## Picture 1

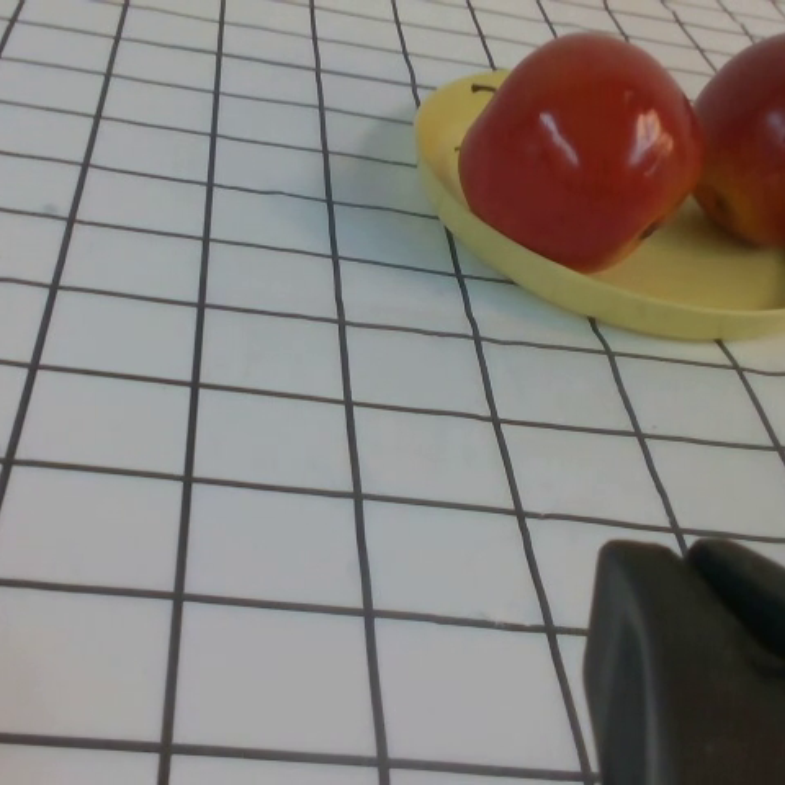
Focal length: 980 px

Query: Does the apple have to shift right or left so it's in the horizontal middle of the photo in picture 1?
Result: left
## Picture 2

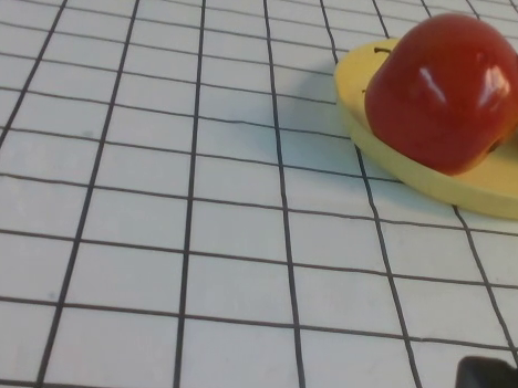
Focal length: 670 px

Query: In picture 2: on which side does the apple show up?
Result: right
